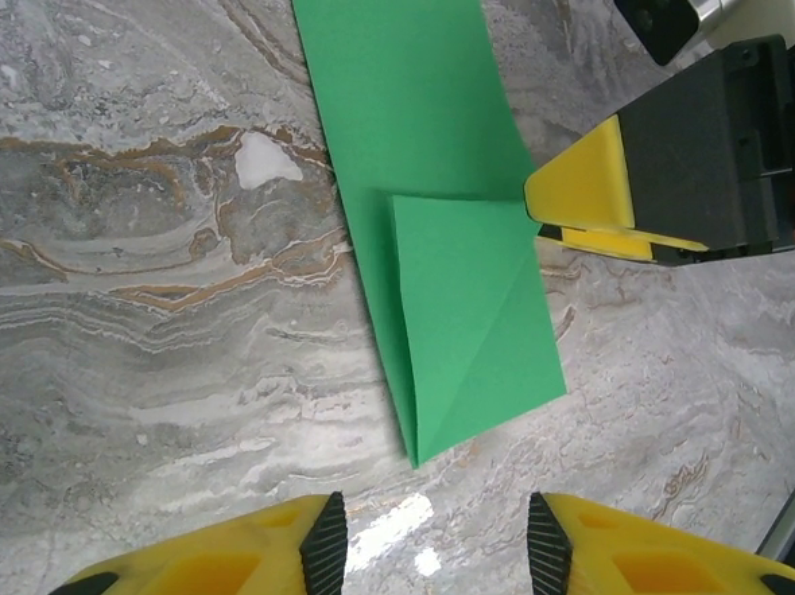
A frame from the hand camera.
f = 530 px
How far must the jaws travel forward to reach the level of the green sheet at pixel (418, 124)?
a: 1 inch b: 2 inches c: 6 inches d: 3 inches
c: 6 inches

The green sheet at pixel (418, 124): lateral and vertical shift needed to align the TCP?
a: 0 inches left / 2 inches down b: 0 inches left / 2 inches up
b: 0 inches left / 2 inches up

